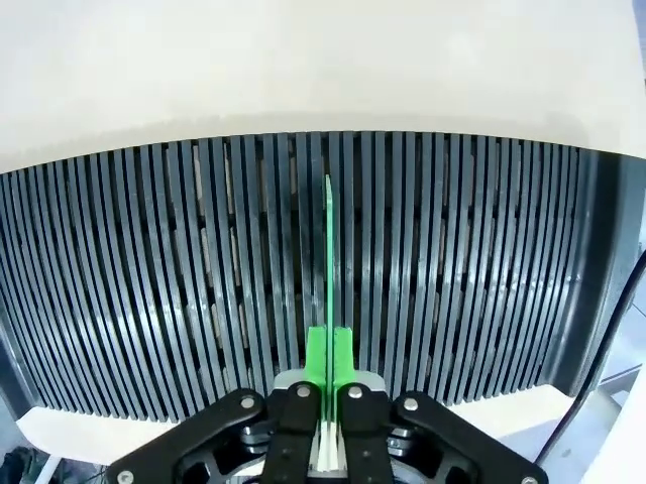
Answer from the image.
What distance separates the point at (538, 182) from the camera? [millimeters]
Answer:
The distance from the camera to the point at (538, 182) is 185 mm.
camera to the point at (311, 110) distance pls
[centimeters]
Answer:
The z-distance from the camera to the point at (311, 110) is 18.5 cm.
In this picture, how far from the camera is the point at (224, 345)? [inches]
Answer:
Measured from the camera, the point at (224, 345) is 7.8 in away.
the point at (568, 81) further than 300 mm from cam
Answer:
no
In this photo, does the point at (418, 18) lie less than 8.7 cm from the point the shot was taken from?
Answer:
no
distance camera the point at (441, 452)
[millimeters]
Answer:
Relative to the camera, the point at (441, 452) sits at a depth of 83 mm.
